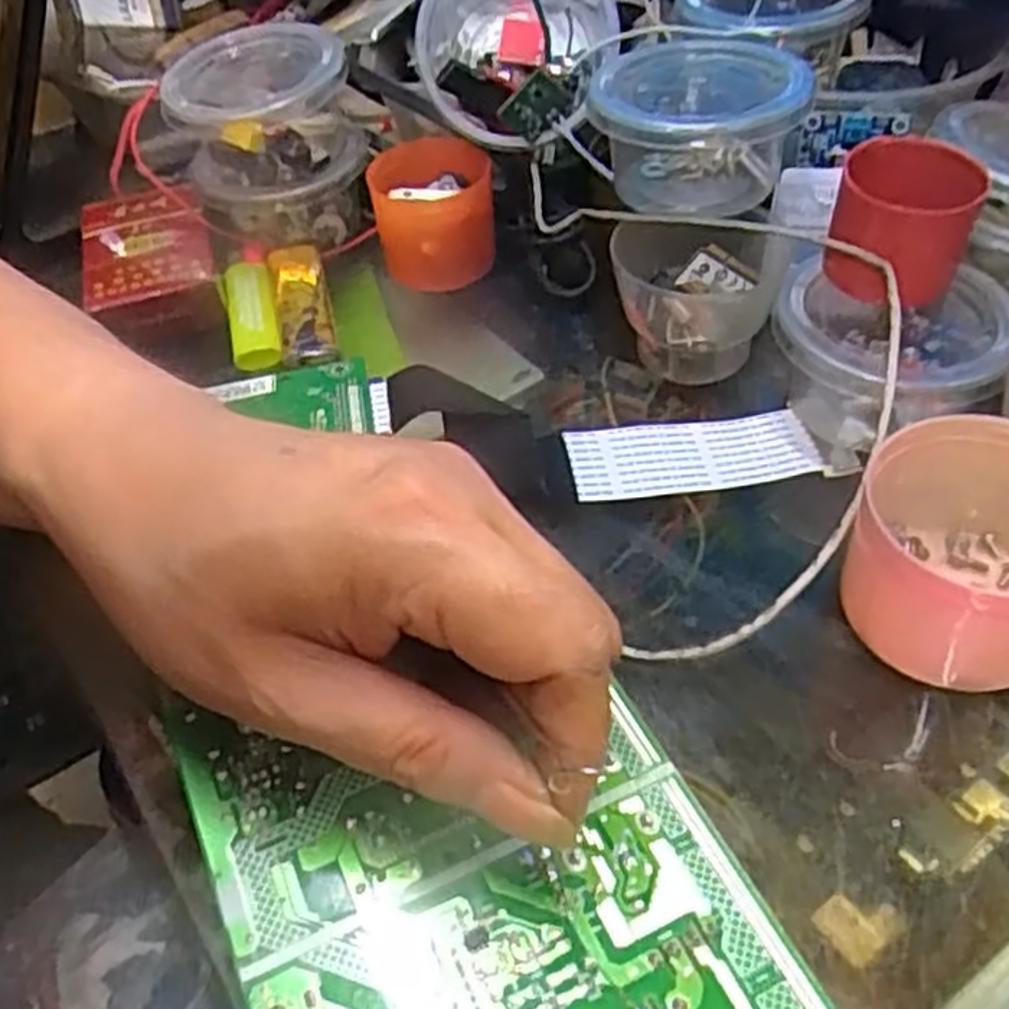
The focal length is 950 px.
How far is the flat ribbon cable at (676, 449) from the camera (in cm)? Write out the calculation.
Edges: (569, 469), (814, 443)
Physical size ≈ 8.8 cm
Apparent size = √((814 - 569)² + (469 - 443)²) = 246 px
Depth = focal length · physical size / apparent size = 950 · 8.8 / 246 = 34.0 cm
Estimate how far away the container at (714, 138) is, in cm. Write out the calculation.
Edges: (584, 102), (813, 102)
Physical size ≈ 8.7 cm
Apparent size = 813 - 584 = 229 px
Depth = focal length · physical size / apparent size = 950 · 8.7 / 229 = 36.1 cm
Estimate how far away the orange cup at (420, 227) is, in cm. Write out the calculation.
Edges: (429, 136), (429, 293)
Physical size ≈ 6.8 cm
Apparent size = 293 - 136 = 157 px
Depth = focal length · physical size / apparent size = 950 · 6.8 / 157 = 41.1 cm
